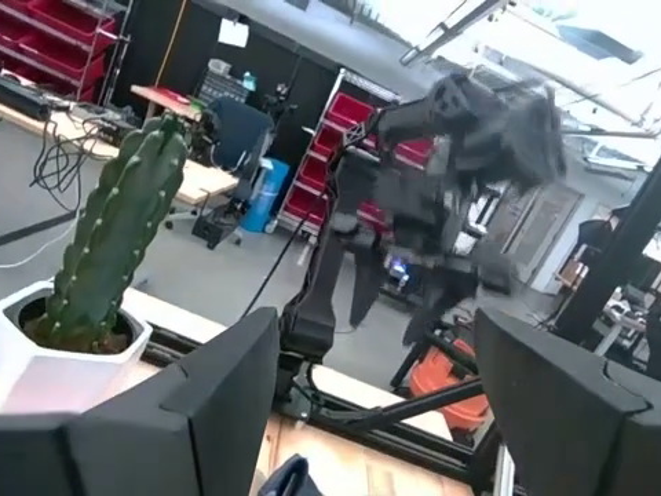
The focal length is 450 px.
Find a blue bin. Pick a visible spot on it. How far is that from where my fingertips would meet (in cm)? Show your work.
Where the fingertips would meet: pixel (379, 330), depth ≈ 11.0 cm
Blue bin: pixel (269, 194), depth ≈ 429.1 cm
Ahead = object depth − fingertip depth = 429.1 − 11.0 = 418.1 cm
Right of the fingertips ≈ -67.4 cm
Down from the fingertips ≈ -56.9 cm
Straight-line distance = √(ahead² + right² + down²) = √(418.1² + (-67.4)² + (-56.9)²) = 427.3 cm
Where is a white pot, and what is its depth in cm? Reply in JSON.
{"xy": [46, 379], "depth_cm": 39.6}
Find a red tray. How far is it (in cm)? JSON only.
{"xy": [69, 22], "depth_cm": 416.5}
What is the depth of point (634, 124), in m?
4.59
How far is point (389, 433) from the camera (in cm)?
73.0
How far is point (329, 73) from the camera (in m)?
4.61
